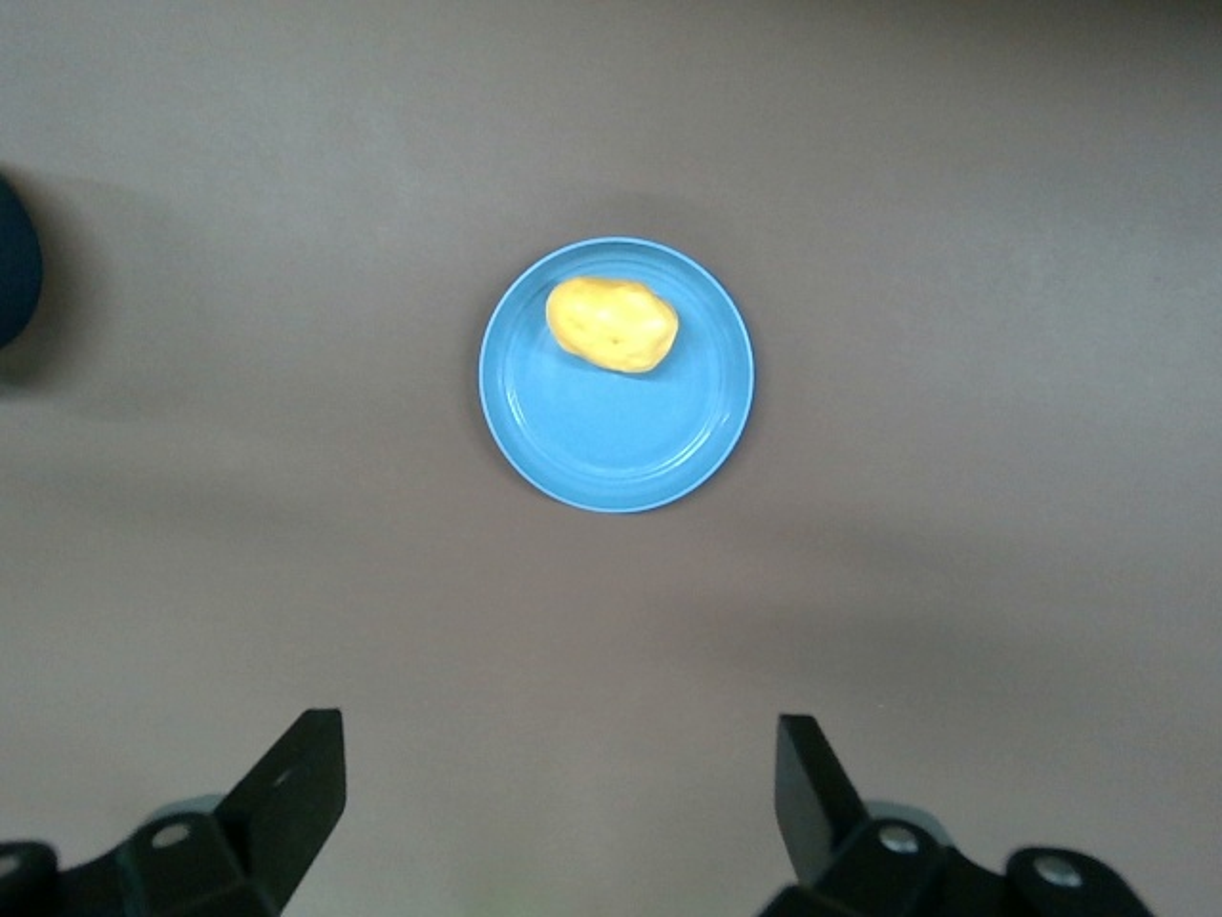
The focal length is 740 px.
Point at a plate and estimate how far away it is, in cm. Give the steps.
Position in the image: (604, 440)
Edges: (616, 237), (616, 511)
Apparent span = 511 - 237 = 274 px
Real span ≈ 19.7 cm
Depth = focal length × real span / apparent span = 740 × 19.7 / 274 = 53.2 cm
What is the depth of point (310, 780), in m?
0.13
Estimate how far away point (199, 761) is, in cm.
62.6
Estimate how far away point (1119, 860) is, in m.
0.62
